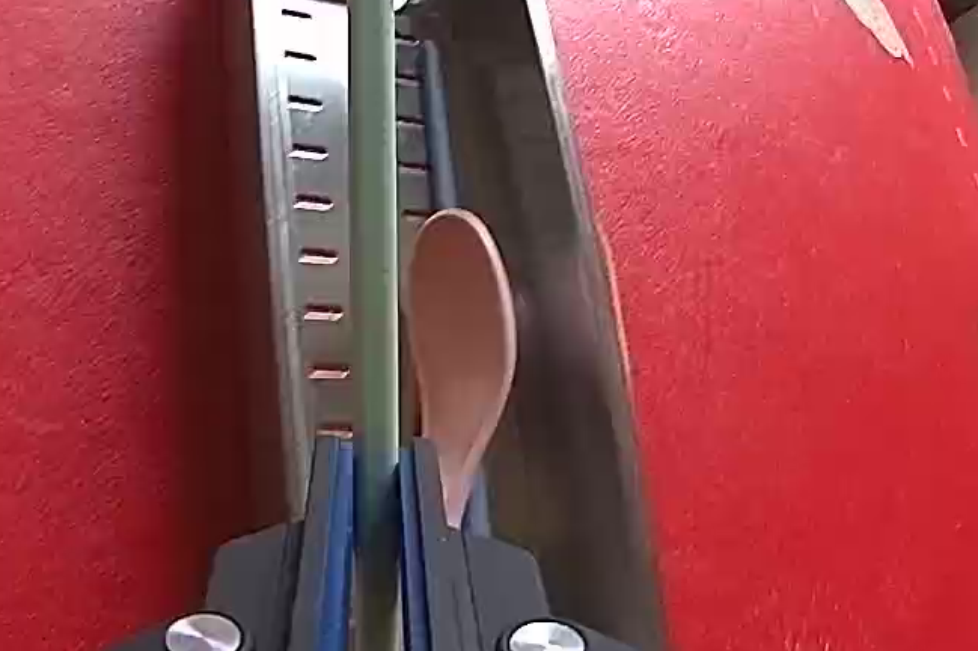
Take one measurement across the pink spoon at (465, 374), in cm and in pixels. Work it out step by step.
Real span ~ 6.8 cm
Endpoints: (452, 209), (474, 478)
Span in pixels = sqrt((474 - 452)**2 + (478 - 209)**2) = 270 px
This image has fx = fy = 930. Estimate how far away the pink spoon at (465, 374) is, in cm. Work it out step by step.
Distance = focal length * real span / span in pixels = 930 * 6.8 / 270 = 23.4 cm
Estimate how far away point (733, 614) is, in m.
0.267
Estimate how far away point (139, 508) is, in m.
0.201
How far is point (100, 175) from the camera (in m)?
0.230
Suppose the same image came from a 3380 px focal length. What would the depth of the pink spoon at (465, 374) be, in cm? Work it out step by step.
Distance = focal length * real span / span in pixels = 3380 * 6.8 / 270 = 85.1 cm
